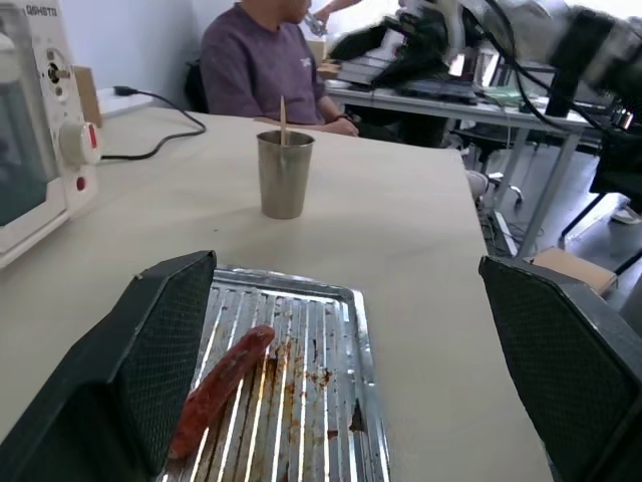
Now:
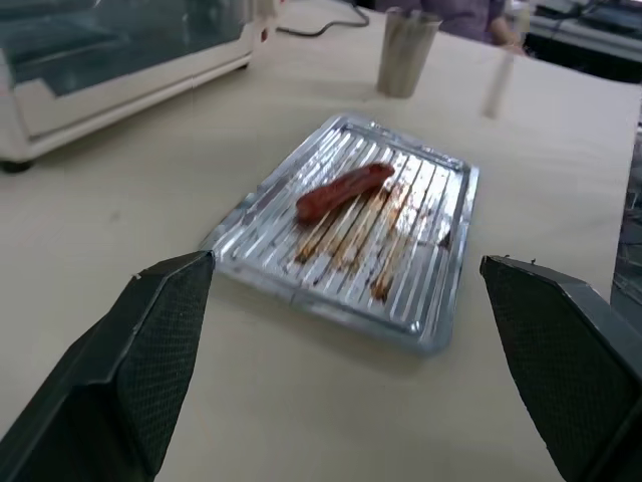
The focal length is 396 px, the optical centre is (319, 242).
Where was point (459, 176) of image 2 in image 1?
[344, 305]
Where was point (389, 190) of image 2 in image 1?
[274, 358]
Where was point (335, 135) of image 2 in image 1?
hidden
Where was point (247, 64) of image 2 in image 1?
[67, 217]
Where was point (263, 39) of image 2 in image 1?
[80, 188]
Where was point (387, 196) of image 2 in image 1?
[274, 369]
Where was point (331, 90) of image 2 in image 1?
[178, 226]
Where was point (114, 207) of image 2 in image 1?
out of view
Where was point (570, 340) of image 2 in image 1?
on the gripper
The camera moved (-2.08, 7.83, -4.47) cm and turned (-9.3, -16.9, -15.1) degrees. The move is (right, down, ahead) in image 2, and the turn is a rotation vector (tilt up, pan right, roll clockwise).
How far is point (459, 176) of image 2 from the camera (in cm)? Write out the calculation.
Same point in image 1: (344, 305)
Lens distortion: small
Corrected for the turn = (344, 305) rotated by (9.3, 16.9, 15.1) degrees = (455, 263)
Disparity in y = 263 - 176 = 87 px
Pixels from centre = 263 - 242 = 21 px
Depth = (focal length * move down - pixels from centre * move ahead) / disparity = (396 * 7.83 - 21 * (-4.47)) / 87 = (3100.68 - (-93.87)) / 87 = 3194.55 / 87 = 36.7 cm
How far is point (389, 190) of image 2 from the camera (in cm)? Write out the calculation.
Same point in image 1: (274, 358)
Lens distortion: small
Corrected for the turn = (274, 358) rotated by (9.3, 16.9, 15.1) degrees = (371, 291)
Disparity in y = 291 - 190 = 101 px
Pixels from centre = 291 - 242 = 49 px
Depth = (focal length * move down - pixels from centre * move ahead) / disparity = (396 * 7.83 - 49 * (-4.47)) / 101 = (3100.68 - (-219.03)) / 101 = 3319.71 / 101 = 32.9 cm
